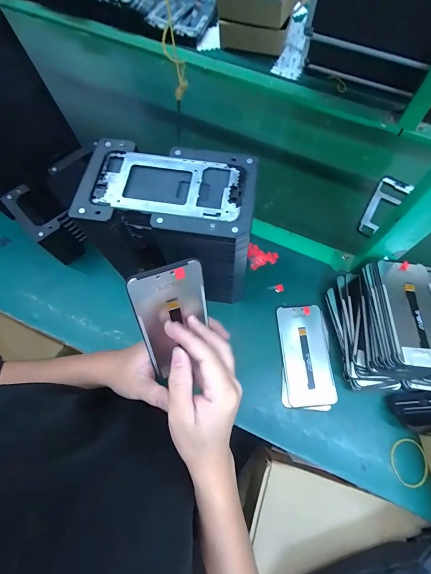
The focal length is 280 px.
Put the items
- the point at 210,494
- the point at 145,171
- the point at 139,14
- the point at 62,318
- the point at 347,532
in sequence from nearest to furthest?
the point at 210,494, the point at 145,171, the point at 347,532, the point at 62,318, the point at 139,14

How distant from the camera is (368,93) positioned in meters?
0.667

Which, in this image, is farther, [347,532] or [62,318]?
[62,318]

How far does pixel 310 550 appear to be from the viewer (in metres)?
0.399

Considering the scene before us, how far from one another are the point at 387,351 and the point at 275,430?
0.195 m

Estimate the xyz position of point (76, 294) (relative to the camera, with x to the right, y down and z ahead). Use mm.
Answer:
(-250, 13, 529)

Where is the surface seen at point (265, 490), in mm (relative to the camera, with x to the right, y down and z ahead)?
(77, 310, 426)

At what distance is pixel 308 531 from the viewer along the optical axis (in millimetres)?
404

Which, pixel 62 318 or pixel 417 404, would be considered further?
pixel 62 318

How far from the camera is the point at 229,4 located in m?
0.645

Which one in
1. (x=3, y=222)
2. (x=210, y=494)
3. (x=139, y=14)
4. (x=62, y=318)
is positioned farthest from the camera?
(x=139, y=14)

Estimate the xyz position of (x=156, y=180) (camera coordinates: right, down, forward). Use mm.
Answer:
(-66, -120, 323)

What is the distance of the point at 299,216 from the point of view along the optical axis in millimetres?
550

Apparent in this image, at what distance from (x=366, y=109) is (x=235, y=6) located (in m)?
0.381

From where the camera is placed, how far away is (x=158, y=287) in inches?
10.98

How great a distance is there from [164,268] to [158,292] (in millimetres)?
28

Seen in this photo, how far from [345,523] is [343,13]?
3.065 feet

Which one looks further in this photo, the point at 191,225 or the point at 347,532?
the point at 347,532

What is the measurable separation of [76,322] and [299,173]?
20.95 inches

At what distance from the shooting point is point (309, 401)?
417 millimetres

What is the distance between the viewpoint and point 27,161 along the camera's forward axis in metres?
0.486

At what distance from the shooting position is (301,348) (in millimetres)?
449

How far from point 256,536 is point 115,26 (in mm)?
1154
